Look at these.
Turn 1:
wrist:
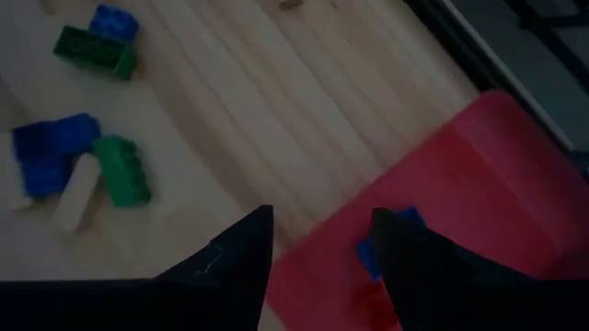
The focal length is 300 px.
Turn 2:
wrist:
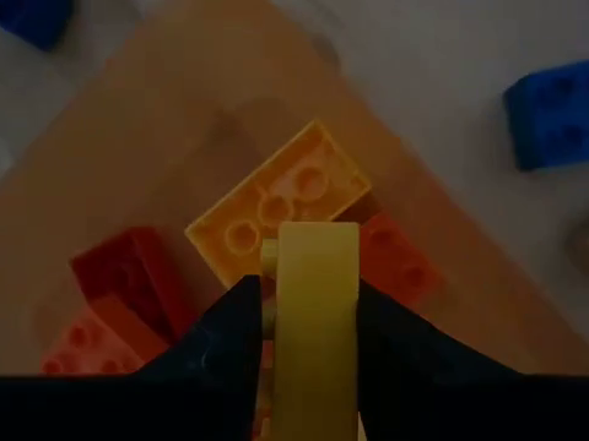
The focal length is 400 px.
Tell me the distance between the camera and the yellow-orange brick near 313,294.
3.5 inches
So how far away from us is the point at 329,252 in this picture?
3.6 inches
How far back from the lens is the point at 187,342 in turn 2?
2.6 inches
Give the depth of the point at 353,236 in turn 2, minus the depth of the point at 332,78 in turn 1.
-8.5 inches
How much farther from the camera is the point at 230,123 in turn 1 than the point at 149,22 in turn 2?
4.9 inches
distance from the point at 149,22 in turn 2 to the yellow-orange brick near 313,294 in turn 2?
6.1 inches
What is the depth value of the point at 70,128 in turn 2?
7.2 inches
